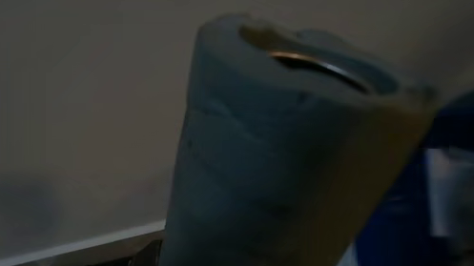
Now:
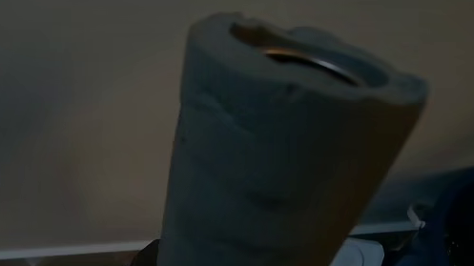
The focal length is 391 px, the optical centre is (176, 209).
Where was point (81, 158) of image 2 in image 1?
[90, 137]
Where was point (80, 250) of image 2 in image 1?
[92, 242]
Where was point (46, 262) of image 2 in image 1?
[59, 262]
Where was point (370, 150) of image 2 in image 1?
on the gripper
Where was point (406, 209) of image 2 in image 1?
hidden
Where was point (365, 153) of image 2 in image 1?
on the gripper
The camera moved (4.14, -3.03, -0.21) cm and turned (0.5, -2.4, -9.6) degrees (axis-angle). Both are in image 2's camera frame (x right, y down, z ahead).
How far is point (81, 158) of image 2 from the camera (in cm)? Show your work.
In image 1: (90, 137)
Lens distortion: small
Without the rotation = (90, 137) rotated by (-0.5, 2.4, 9.6) degrees = (120, 129)
Shift in x = 120 − 81 = 39 px
Pixels from centre = 120 − 176 = -56 px
Depth = (focal length × move right − pixels from centre × move ahead) / shift = (391 × 4.14 − (-56) × (-0.21)) / 39 = (1618.74 − 11.76) / 39 = 1606.98 / 39 = 41.2 cm
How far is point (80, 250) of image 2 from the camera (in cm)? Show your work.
In image 1: (92, 242)
Lens distortion: small
Without the rotation = (92, 242) rotated by (-0.5, 2.4, 9.6) degrees = (104, 232)
Shift in x = 104 − 80 = 24 px
Pixels from centre = 104 − 176 = -72 px
Depth = (focal length × move right − pixels from centre × move ahead) / shift = (391 × 4.14 − (-72) × (-0.21)) / 24 = (1618.74 − 15.12) / 24 = 1603.62 / 24 = 66.8 cm
